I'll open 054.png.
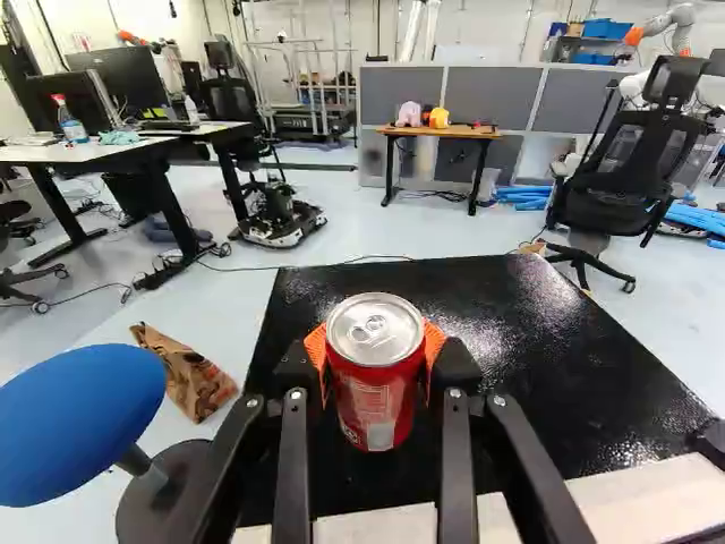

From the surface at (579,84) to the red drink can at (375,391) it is 132.9 inches.
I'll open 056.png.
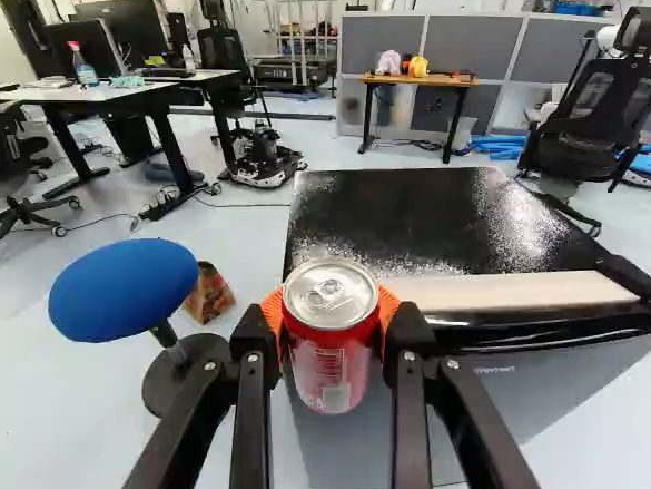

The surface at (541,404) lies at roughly 15.2 inches from the camera.
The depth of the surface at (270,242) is 66.2 inches.
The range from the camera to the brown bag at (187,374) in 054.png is 36.2 inches.
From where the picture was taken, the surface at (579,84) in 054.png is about 91.5 inches away.
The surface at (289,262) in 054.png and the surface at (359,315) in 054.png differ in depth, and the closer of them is the surface at (359,315) in 054.png.
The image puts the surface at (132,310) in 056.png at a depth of 22.3 inches.
